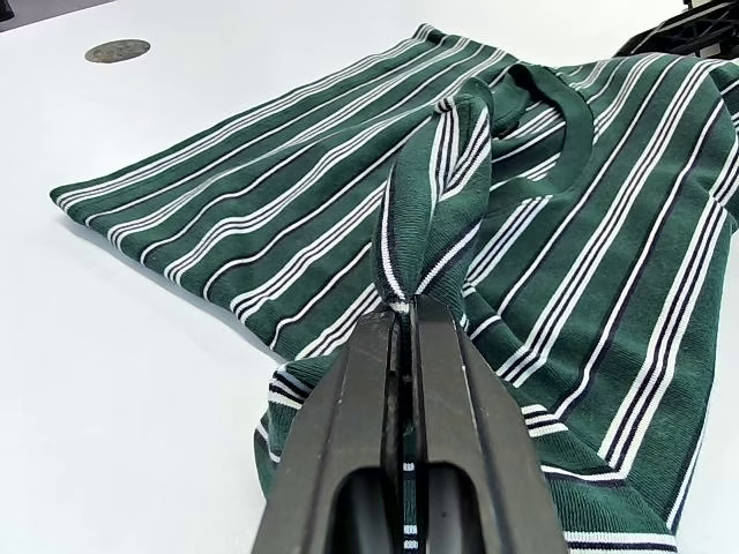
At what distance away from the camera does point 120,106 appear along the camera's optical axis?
0.269m

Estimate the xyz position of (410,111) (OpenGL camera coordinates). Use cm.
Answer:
(1.9, 13.1, -24.7)

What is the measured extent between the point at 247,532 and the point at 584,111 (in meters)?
0.282

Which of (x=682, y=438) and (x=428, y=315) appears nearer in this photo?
(x=428, y=315)

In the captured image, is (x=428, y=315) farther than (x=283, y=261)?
No

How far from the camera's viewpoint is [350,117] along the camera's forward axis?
252mm

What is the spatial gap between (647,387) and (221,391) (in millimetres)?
167

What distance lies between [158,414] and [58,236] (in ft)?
0.418

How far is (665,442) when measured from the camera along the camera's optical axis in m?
0.123

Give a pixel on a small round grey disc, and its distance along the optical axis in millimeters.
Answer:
(118,51), 328 millimeters

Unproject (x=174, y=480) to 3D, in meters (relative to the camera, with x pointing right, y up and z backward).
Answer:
(-0.072, -0.064, -0.122)

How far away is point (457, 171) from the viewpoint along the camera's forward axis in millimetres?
127

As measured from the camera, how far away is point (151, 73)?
30.5 centimetres

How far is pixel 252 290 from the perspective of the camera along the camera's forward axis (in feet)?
0.532

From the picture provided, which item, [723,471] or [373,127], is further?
[373,127]

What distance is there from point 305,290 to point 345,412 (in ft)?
0.351

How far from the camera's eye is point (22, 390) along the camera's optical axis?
0.136 metres

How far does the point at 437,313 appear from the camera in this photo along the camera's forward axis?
3.24 inches
